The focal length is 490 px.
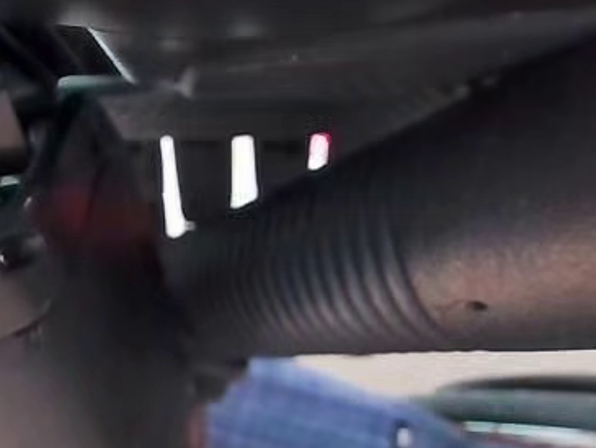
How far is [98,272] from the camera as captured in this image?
0.060 m

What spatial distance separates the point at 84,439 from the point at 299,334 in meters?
0.034

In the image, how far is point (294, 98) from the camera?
74 millimetres

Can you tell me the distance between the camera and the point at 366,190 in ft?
0.224

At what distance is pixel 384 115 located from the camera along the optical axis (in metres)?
0.080

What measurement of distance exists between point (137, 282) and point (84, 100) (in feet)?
0.082

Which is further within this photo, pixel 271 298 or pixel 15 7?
pixel 271 298

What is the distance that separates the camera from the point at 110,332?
0.202 ft

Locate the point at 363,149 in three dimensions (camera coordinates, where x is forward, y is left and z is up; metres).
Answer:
(0.075, -0.009, 0.010)

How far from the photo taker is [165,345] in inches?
2.92

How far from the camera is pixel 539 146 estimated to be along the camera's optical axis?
0.195ft

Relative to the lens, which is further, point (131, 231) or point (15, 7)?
point (131, 231)

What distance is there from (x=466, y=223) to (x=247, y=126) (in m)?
0.040

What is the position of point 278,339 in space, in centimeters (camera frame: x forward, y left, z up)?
(7.5, 0.3, -1.8)

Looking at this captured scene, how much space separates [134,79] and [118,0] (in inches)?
0.73

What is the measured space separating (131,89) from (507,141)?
48 millimetres

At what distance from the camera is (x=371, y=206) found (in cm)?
6.7

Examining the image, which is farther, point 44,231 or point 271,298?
point 271,298

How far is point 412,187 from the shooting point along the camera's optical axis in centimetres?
6.5

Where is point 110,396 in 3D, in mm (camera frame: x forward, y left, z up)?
(63, 26, -23)
